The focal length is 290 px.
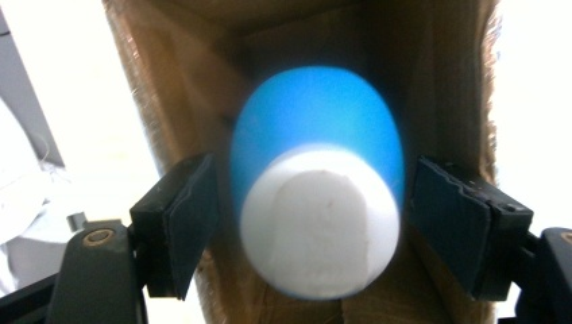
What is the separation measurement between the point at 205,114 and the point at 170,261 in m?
0.072

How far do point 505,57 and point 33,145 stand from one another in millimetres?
1332

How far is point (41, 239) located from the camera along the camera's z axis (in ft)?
3.614

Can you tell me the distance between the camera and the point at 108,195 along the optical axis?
0.997ft

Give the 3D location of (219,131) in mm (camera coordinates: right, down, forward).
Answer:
(-29, -13, 125)

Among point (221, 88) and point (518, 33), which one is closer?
point (221, 88)

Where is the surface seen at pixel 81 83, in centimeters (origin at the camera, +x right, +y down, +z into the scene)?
(-19.2, -7.5, 27.3)

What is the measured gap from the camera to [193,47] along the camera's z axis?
123mm

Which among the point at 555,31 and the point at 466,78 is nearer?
the point at 466,78

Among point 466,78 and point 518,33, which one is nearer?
point 466,78

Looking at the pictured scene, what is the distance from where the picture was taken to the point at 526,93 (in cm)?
22.6

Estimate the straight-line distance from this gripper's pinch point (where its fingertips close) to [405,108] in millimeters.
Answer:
66

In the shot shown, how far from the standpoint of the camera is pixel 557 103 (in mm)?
226

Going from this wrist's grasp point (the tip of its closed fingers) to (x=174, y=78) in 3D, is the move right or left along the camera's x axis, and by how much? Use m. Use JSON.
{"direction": "left", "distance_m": 0.048}

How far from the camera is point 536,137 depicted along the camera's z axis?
23.4 centimetres

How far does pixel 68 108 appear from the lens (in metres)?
0.283

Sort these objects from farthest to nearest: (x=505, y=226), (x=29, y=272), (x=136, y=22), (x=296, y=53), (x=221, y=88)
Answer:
1. (x=29, y=272)
2. (x=296, y=53)
3. (x=221, y=88)
4. (x=136, y=22)
5. (x=505, y=226)

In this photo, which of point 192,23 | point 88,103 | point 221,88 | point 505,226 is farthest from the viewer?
point 88,103

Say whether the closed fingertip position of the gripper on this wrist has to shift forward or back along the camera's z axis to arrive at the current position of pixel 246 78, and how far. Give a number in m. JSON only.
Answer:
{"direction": "forward", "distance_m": 0.091}

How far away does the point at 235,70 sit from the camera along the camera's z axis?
0.598ft

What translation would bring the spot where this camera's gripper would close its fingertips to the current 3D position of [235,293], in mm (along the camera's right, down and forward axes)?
(-31, 49, 11)

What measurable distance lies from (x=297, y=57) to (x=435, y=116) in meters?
0.144

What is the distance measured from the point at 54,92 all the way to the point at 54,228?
1.074 meters

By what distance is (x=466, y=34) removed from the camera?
81 mm

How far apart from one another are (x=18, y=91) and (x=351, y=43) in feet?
4.038

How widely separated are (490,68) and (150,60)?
0.315ft

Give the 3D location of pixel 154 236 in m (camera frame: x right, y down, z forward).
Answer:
(-0.029, 0.016, 0.064)
